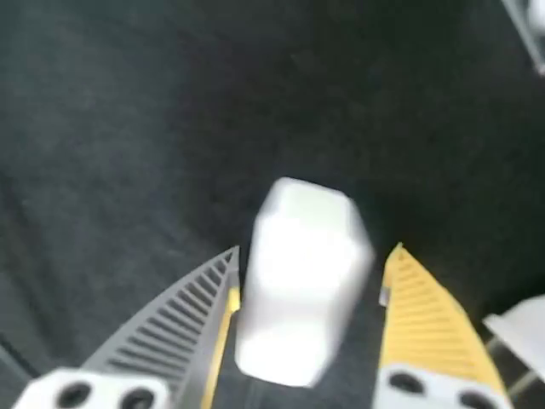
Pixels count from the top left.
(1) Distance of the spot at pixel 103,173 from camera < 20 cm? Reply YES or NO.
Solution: YES.
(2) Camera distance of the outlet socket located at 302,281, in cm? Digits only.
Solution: 10.1
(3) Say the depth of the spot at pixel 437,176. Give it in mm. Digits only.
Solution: 110
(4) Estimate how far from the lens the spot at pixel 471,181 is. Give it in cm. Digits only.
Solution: 10.9
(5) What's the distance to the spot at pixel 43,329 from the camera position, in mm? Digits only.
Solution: 140
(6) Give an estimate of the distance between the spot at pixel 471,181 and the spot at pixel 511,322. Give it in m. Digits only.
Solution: 0.044
